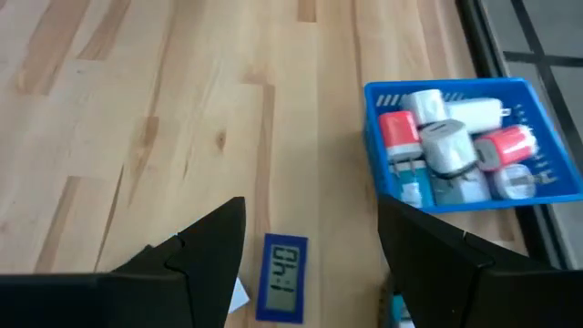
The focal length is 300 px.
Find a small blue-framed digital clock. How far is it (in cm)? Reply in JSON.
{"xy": [280, 297], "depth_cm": 21.8}
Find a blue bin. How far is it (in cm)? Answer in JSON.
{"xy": [561, 188], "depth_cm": 22.7}
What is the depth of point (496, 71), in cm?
31.8
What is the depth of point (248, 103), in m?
0.299
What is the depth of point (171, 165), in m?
0.266
